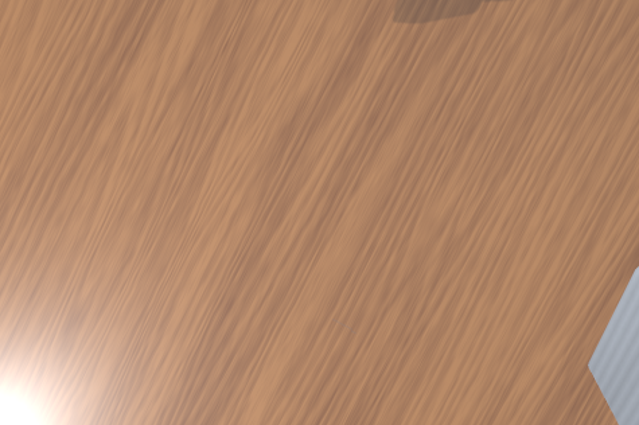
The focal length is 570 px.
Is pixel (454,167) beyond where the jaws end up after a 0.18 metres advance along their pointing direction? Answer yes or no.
no
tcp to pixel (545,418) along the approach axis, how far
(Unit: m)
0.052
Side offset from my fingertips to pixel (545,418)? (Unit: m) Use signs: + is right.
0.092
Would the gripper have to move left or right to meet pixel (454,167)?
right
